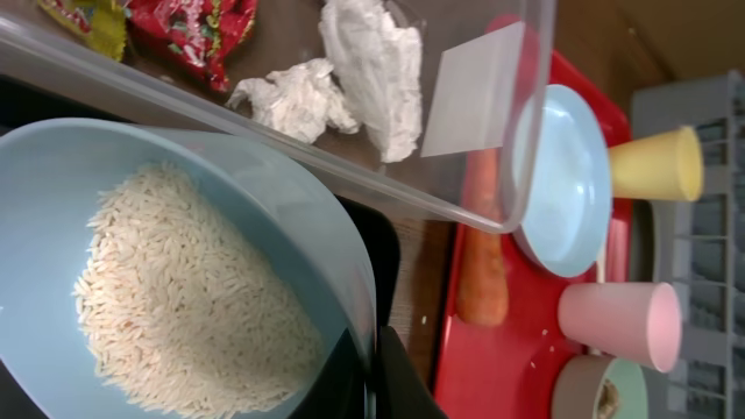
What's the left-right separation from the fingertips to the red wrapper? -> Laterally, the red wrapper lies away from the gripper tips by 3.4in left.
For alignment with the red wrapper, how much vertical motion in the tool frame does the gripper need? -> Aligning the fingers with the red wrapper, as seen in the wrist camera, takes a vertical move of 2.8in up.
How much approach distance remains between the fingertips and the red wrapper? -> The red wrapper lies ahead of the gripper tips, along the gripper axis, by 5.2in.
